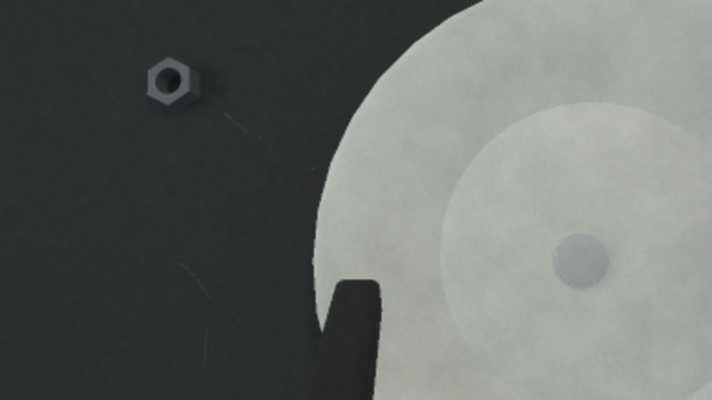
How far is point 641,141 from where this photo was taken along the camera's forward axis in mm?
233

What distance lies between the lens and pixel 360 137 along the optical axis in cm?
23.9

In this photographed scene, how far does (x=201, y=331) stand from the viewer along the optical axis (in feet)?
0.888

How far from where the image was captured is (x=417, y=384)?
23.5 cm

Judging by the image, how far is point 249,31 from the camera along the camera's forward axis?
279mm

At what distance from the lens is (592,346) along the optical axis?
0.231m

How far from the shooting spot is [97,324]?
0.281m

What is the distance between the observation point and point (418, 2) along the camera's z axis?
0.863 feet
